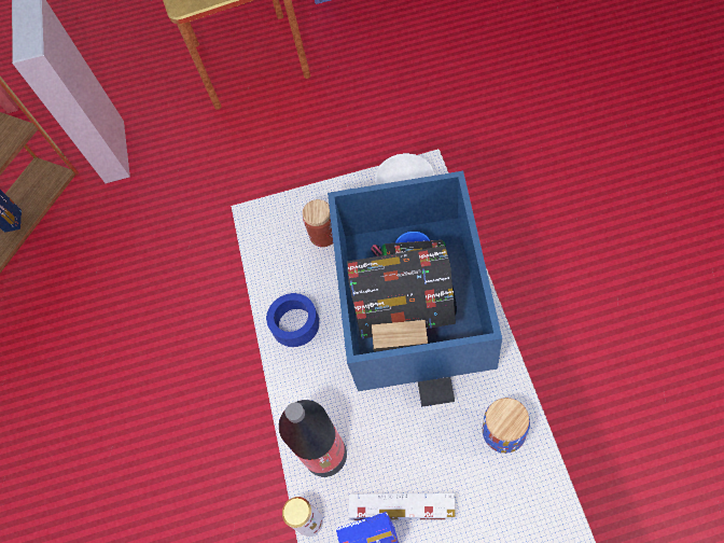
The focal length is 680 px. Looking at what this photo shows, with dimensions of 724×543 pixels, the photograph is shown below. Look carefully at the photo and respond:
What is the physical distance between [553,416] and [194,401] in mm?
1116

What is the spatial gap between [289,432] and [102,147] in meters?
1.700

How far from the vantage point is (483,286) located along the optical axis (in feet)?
4.392

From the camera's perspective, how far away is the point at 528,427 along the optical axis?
50.56 inches

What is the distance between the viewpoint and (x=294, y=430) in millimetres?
1142

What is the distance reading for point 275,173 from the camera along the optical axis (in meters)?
2.569

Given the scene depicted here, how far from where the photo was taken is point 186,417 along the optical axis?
84.98 inches

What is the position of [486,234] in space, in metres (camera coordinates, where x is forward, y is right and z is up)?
(2.339, 0.432, 0.129)

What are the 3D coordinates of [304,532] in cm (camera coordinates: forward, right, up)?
(126.6, -10.6, -48.4)

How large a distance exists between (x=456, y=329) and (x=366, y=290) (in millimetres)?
270

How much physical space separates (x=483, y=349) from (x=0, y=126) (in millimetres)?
1985

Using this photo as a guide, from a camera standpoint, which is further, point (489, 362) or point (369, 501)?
point (489, 362)

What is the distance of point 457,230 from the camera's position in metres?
1.600

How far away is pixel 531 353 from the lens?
6.945 feet

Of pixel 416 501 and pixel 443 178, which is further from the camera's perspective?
pixel 443 178

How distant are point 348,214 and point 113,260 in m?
1.257

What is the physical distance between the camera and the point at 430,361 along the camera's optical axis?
1.342 metres

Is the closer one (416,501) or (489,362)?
(416,501)

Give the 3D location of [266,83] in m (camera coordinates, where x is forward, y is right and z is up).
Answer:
(2.792, -0.386, 0.765)

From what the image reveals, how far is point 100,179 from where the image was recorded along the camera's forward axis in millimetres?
2653

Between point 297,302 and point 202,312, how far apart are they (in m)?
0.903
